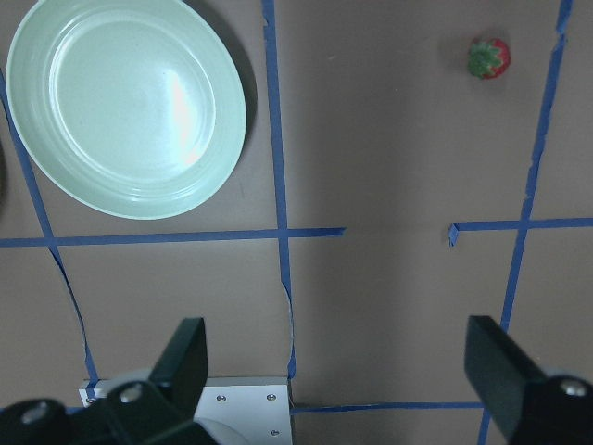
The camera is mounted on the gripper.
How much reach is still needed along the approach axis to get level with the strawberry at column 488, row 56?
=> Estimated 20.9 centimeters.
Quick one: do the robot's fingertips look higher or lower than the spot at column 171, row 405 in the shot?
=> In the shot, the robot's fingertips appear higher than the spot at column 171, row 405.
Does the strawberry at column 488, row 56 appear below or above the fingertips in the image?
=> In the image, the strawberry at column 488, row 56 is above the fingertips.
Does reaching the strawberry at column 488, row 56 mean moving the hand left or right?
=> Right, I think.
